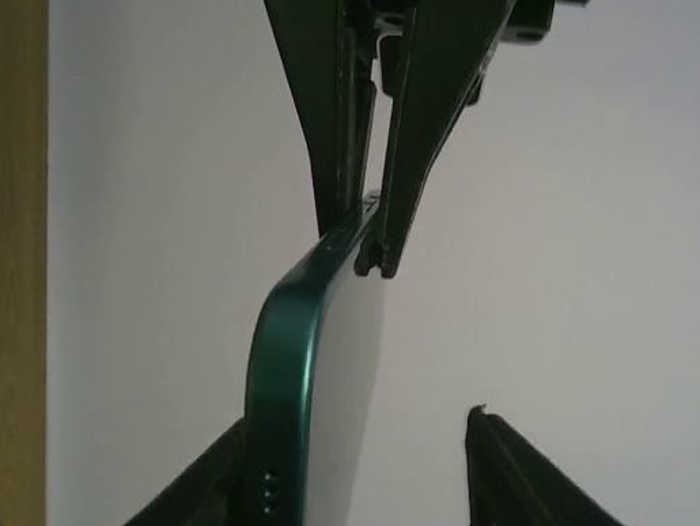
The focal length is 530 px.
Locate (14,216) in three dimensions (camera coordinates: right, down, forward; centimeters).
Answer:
(-28.1, -3.9, 45.1)

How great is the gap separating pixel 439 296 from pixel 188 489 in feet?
1.618

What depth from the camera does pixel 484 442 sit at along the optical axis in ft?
0.276

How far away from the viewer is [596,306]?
552mm

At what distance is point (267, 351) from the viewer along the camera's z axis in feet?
0.243

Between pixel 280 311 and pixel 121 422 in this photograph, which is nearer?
pixel 280 311

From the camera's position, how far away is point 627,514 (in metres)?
0.563

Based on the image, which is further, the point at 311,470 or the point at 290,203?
the point at 290,203

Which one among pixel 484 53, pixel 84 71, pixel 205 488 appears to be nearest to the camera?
pixel 205 488

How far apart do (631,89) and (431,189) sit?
0.778 feet

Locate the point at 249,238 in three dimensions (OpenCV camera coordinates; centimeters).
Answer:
(-10.1, -2.5, 54.2)

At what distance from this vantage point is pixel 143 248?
53.7cm

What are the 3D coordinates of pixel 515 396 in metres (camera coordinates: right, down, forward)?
(0.175, 0.140, 0.554)

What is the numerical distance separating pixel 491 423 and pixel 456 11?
0.272 feet

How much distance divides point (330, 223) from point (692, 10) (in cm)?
60.3

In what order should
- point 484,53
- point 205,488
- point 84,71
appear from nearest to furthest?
1. point 205,488
2. point 484,53
3. point 84,71

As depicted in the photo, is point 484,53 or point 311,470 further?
point 484,53

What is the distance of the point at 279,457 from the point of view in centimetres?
7.3

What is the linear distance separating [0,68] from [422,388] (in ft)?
1.543

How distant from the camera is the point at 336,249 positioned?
104 millimetres

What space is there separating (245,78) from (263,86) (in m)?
0.019

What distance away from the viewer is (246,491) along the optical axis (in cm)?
7.3

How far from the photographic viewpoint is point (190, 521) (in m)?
0.063
